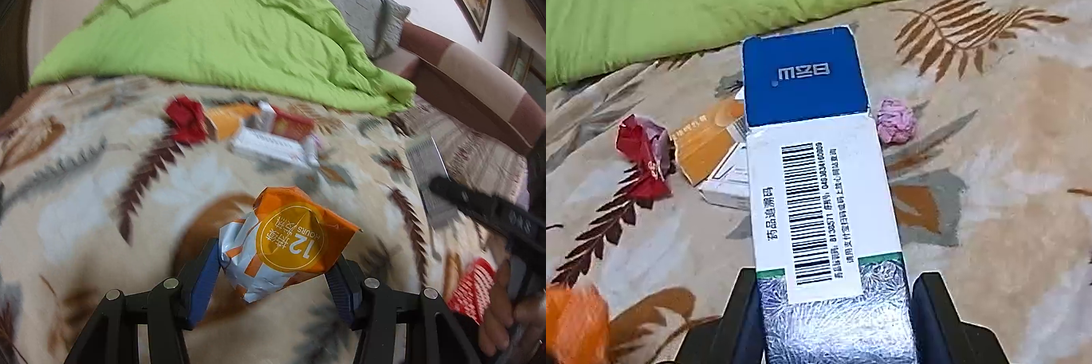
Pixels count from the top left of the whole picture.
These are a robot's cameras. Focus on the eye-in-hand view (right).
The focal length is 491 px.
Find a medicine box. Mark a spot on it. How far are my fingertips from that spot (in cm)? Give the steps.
Where the fingertips would meet: pixel (841, 291), depth ≈ 12.9 cm
Medicine box: pixel (820, 211), depth ≈ 11.7 cm
Ahead = object depth − fingertip depth = 11.7 − 12.9 = -1.2 cm
Right of the fingertips ≈ -0.5 cm
Down from the fingertips ≈ -2.3 cm
Total distance = √(ahead² + right² + down²) = √((-1.2)² + (-0.5)² + (-2.3)²) = 2.6 cm
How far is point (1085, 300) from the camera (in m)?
0.198
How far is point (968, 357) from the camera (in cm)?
8.7
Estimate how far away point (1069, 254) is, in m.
0.221
